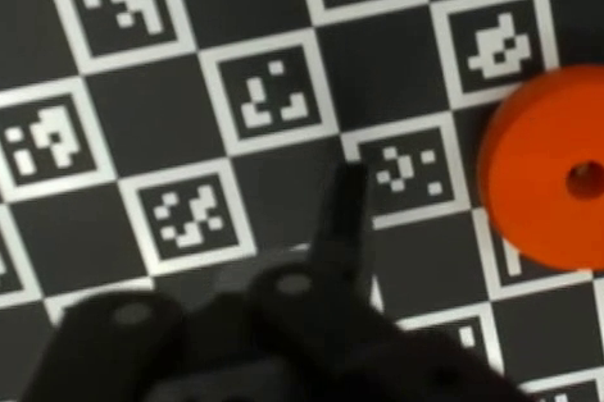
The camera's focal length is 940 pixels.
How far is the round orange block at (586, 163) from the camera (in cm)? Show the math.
Real size ≈ 3.7 cm
Edge pixels: (586, 65), (586, 269)
Size in pixels = 269 - 65 = 204 px
Depth = focal length · real size / size in pixels = 940 · 3.7 / 204 = 17.0 cm
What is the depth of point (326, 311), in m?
0.111
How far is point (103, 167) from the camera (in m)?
0.164
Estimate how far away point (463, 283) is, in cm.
17.7
